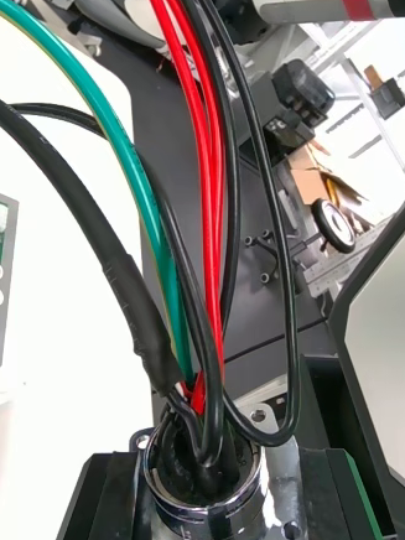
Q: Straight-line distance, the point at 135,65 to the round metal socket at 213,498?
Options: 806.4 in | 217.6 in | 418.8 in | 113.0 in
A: 113.0 in
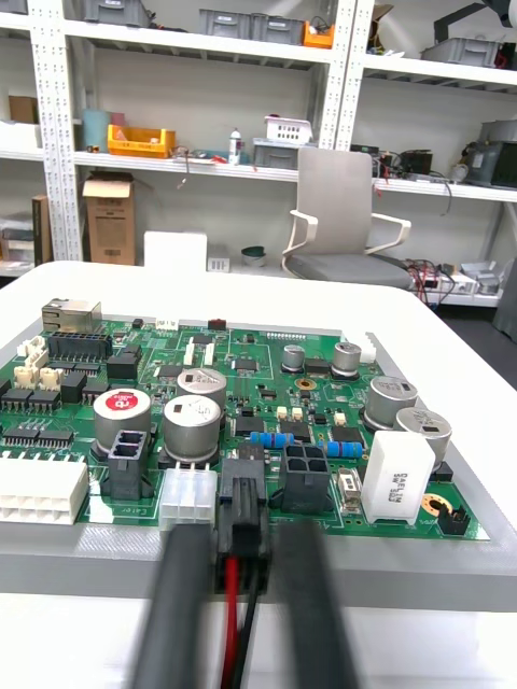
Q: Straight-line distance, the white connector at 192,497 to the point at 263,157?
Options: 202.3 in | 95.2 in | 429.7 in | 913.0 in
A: 95.2 in
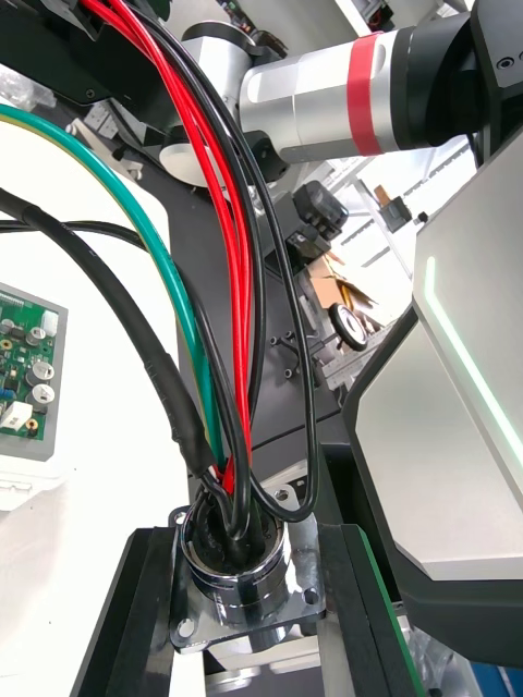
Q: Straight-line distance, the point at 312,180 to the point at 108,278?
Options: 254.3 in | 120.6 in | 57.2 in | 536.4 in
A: 120.6 in
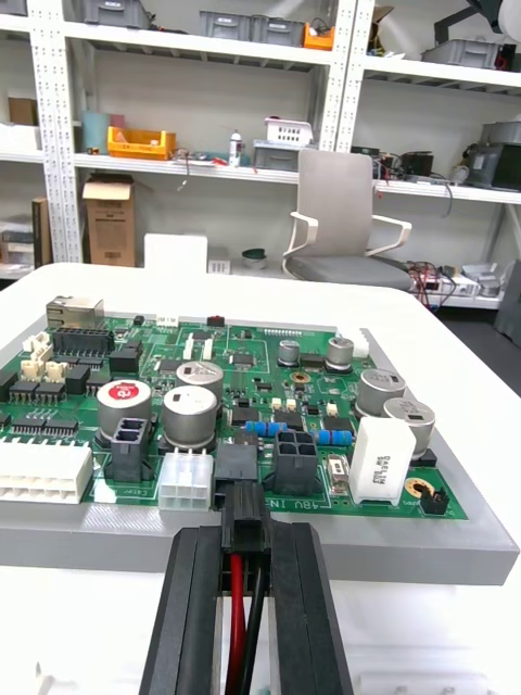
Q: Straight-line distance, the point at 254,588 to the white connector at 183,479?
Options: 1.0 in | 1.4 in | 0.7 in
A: 1.4 in
